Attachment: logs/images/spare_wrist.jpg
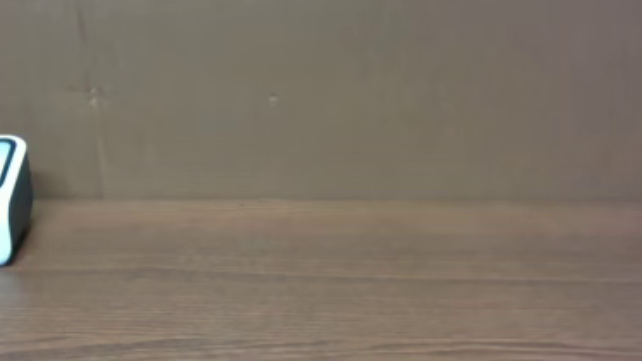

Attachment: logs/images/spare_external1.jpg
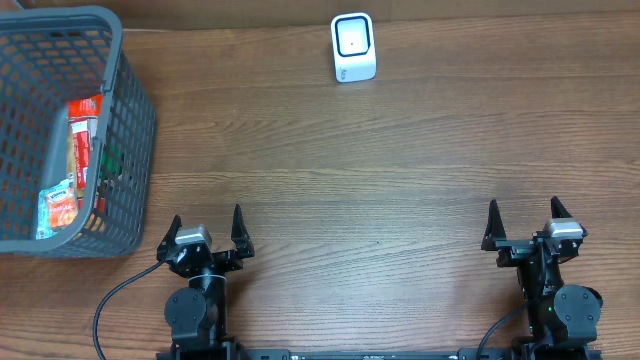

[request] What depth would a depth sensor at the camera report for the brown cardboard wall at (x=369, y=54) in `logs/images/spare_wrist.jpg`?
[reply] Approx. 58.6 centimeters
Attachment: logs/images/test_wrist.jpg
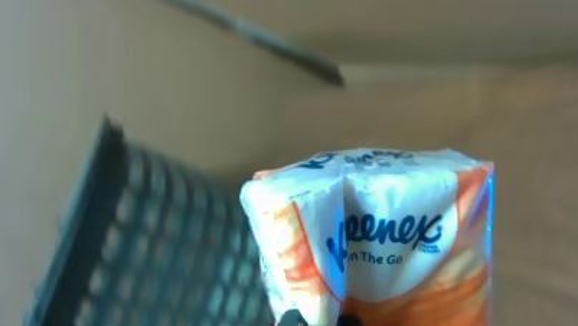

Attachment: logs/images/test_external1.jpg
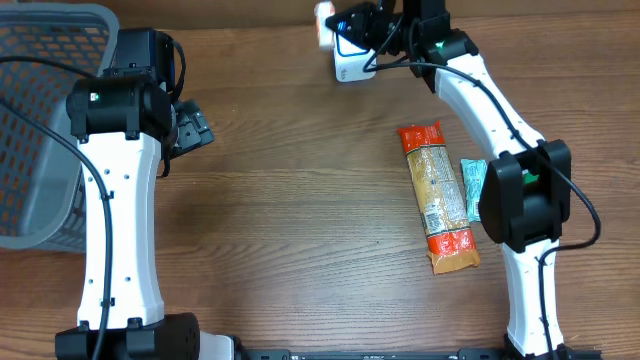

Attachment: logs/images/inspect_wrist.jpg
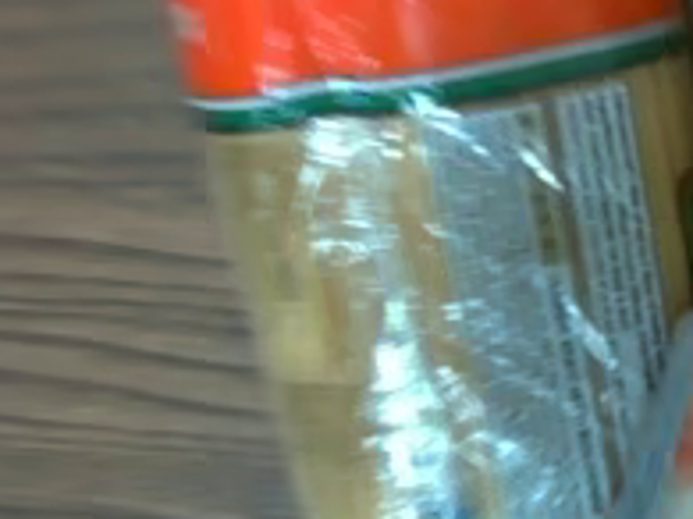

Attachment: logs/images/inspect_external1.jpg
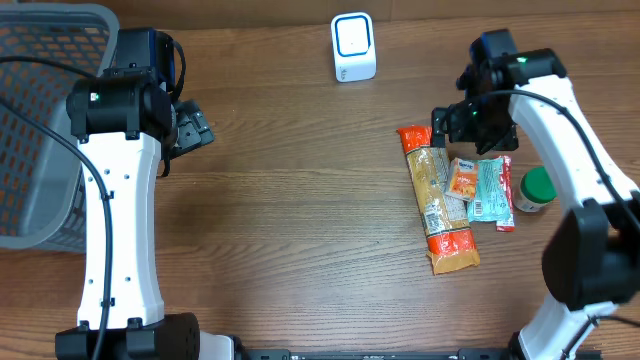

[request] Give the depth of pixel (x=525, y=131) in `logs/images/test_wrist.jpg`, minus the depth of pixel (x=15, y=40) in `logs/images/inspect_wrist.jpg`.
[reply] 11.4 centimeters
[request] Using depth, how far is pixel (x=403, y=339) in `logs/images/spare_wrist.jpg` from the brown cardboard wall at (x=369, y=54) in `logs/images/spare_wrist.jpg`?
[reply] Approx. 29.8 centimeters
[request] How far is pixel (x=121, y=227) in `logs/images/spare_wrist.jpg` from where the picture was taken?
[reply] Approx. 54.7 centimeters
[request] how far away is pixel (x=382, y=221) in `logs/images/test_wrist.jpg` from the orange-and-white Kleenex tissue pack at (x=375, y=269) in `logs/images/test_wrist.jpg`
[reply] Approx. 1.0 centimeters
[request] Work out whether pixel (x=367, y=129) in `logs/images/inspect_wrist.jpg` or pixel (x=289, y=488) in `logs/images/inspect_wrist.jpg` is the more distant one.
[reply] Pixel (x=289, y=488) in `logs/images/inspect_wrist.jpg`
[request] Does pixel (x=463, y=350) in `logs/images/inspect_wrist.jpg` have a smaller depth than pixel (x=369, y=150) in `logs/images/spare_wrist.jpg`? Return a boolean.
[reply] True
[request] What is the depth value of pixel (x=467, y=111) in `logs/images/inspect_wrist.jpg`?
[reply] Approx. 17.0 centimeters
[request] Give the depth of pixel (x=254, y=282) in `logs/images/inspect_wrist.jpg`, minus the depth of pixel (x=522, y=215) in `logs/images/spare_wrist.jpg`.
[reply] -42.5 centimeters
